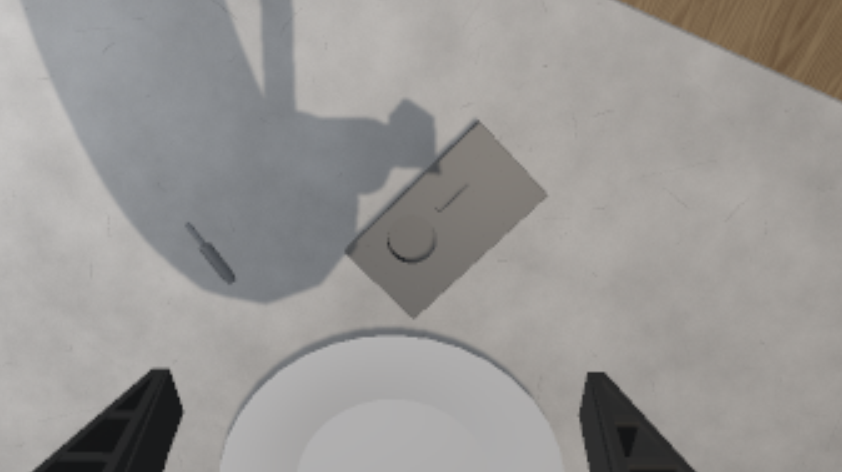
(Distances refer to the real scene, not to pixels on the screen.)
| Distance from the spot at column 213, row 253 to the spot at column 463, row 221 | 6.5 inches |
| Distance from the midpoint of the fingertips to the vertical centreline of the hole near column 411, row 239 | 1.8 inches |
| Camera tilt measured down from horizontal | 77 deg |
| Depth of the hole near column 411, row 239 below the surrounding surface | 0.4 inches |
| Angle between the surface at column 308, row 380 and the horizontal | 11 deg |
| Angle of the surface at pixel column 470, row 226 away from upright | 90 deg |
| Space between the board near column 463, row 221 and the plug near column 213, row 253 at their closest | 3.0 inches |
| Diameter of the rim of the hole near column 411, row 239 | 1.3 inches |
